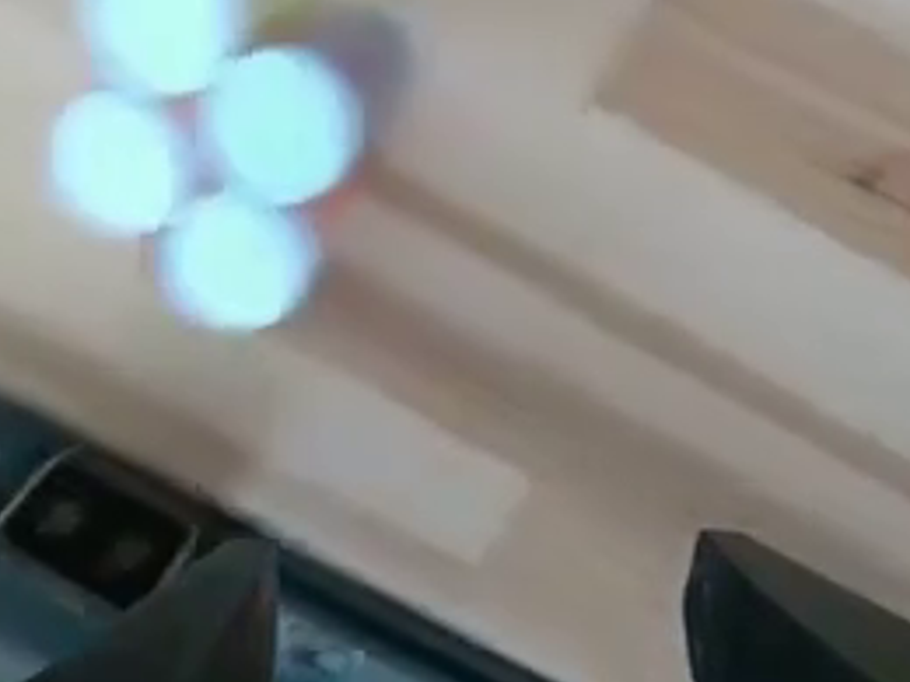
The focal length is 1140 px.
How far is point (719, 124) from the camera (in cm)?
24.5
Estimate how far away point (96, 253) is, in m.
0.30
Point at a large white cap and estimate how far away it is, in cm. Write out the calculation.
Pixel: (166, 19)
Endpoints: (78, 10), (246, 10)
Apparent size = 246 - 78 = 168 px
True size ≈ 3.0 cm
Distance = focal length * true size / apparent size = 1140 * 3.0 / 168 = 20.4 cm
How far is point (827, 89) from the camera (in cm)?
23.6
